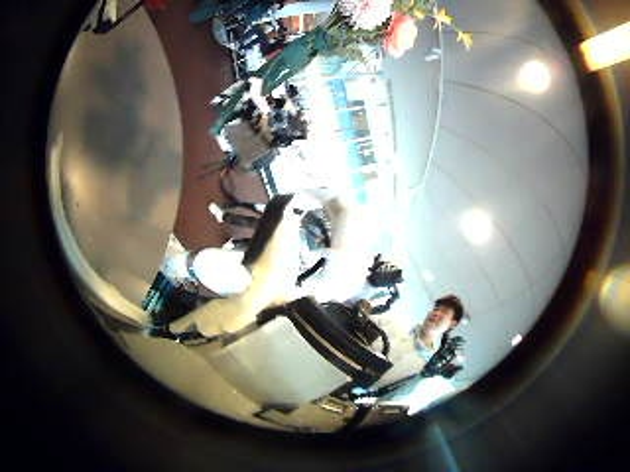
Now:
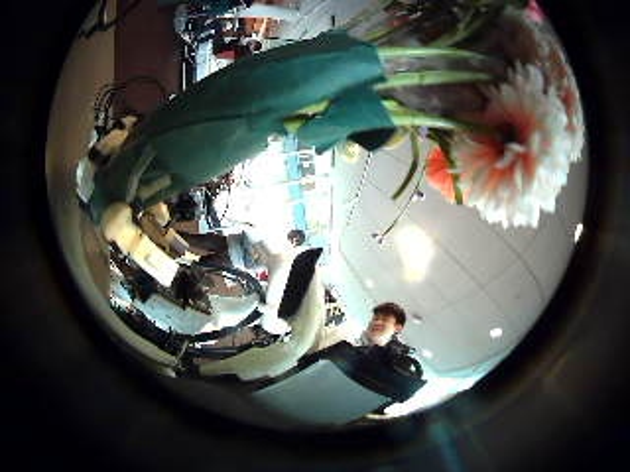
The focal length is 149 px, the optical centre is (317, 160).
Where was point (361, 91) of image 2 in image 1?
moved
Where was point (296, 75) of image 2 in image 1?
moved
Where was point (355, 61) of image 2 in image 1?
moved
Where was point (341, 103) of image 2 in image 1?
moved
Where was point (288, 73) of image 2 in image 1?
moved
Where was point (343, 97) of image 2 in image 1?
moved
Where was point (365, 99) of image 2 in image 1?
moved
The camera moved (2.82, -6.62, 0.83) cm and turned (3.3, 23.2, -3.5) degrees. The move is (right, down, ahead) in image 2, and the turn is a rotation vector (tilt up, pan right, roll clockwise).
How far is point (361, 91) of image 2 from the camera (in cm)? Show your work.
Same point in image 1: it moved, so can't triangulate
Depth ≈ 4.4 cm
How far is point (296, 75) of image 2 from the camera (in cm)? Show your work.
Same point in image 1: it moved, so can't triangulate
Depth ≈ 4.0 cm
